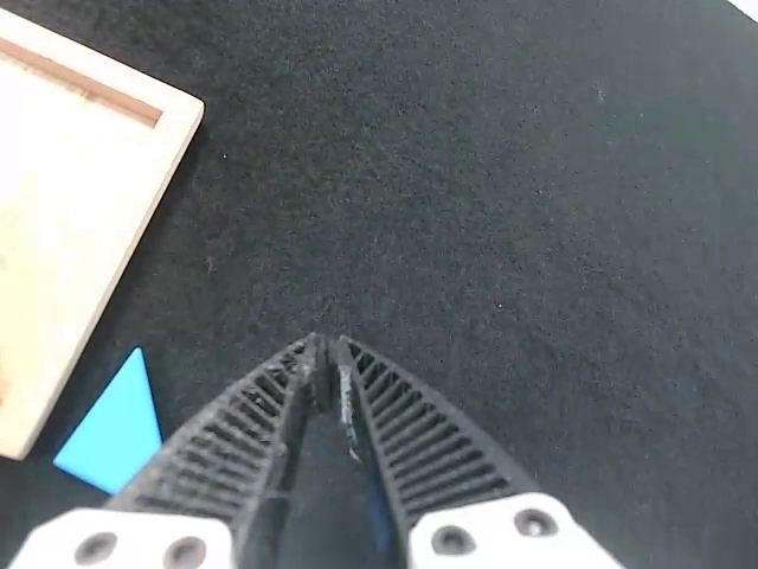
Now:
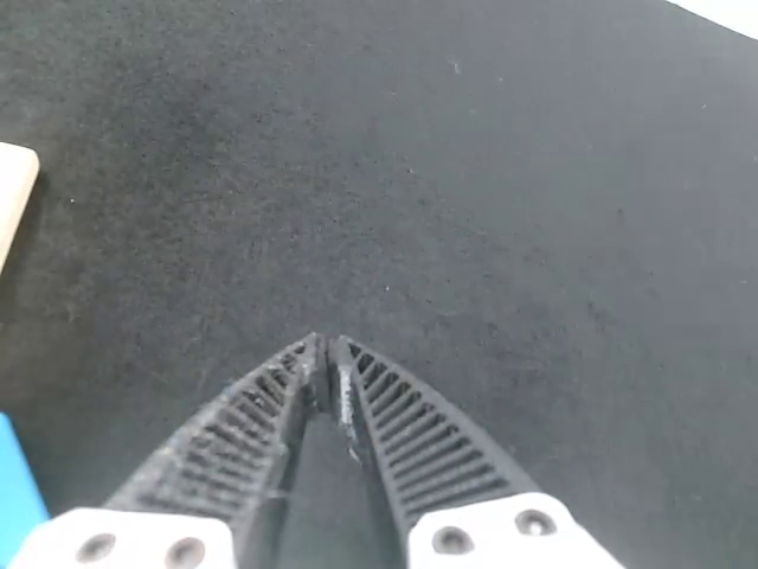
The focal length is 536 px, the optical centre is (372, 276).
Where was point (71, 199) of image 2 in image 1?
[224, 155]
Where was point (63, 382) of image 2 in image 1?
[193, 328]
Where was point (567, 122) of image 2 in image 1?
[701, 172]
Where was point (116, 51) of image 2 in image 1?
[284, 18]
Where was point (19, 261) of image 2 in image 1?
[171, 204]
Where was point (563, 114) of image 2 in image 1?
[698, 162]
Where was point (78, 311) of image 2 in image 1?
[216, 263]
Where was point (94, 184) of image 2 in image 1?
[246, 144]
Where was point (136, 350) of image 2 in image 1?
[261, 312]
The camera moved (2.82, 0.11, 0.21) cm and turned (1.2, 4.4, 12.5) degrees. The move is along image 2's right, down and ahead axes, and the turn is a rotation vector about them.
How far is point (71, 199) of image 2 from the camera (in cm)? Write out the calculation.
Match in image 1: (224, 155)
Lens distortion: small
Corrected for the turn = (224, 155) rotated by (-1.2, -4.4, -12.5) degrees = (157, 204)
Shift in x = 157 - 71 = 86 px
Pixels from centre = 157 - 372 = -215 px
Depth = (focal length · move right - pixels from centre · move ahead) / shift = (536 · 2.82 - (-215) · 0.21) / 86 = (1511.52 - (-45.15)) / 86 = 1556.67 / 86 = 18.1 cm
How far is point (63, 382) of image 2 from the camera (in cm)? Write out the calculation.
Match in image 1: (193, 328)
Lens distortion: small
Corrected for the turn = (193, 328) rotated by (-1.2, -4.4, -12.5) degrees = (163, 384)
Shift in x = 163 - 63 = 100 px
Pixels from centre = 163 - 372 = -209 px
Depth = (focal length · move right - pixels from centre · move ahead) / shift = (536 · 2.82 - (-209) · 0.21) / 100 = (1511.52 - (-43.89)) / 100 = 1555.41 / 100 = 15.6 cm
